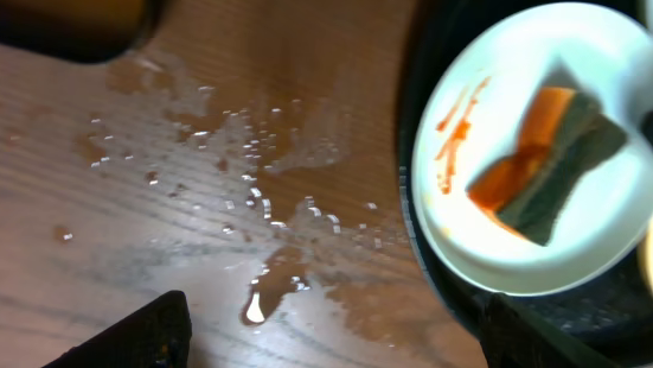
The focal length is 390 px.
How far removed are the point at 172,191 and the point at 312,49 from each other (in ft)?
0.385

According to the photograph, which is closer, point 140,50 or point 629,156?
point 140,50

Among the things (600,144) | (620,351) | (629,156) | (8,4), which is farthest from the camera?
(620,351)

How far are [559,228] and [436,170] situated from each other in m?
0.107

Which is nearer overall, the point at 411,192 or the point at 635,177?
the point at 411,192

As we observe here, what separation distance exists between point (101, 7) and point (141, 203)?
0.108 meters

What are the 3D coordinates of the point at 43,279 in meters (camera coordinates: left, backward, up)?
(0.169, -0.233, -0.057)

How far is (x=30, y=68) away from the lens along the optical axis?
20.5cm

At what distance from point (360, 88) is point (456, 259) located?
129mm

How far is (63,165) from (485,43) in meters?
0.251

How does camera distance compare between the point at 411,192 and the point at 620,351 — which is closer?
the point at 411,192

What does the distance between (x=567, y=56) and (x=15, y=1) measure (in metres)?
0.312

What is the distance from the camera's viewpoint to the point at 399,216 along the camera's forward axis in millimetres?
254

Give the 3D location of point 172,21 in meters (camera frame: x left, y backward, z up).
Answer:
(0.084, -0.209, 0.088)

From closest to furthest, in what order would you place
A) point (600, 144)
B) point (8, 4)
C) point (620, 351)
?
point (8, 4)
point (600, 144)
point (620, 351)

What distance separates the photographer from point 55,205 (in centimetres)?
22.4

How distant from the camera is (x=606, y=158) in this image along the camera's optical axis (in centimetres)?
22.3

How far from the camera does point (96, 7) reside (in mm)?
201

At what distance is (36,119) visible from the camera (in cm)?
21.1

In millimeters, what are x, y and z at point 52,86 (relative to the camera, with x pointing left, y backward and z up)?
(148, -208, 53)

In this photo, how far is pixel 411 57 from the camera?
0.230m

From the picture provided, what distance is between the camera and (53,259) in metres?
0.231

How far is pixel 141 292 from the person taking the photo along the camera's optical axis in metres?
0.243
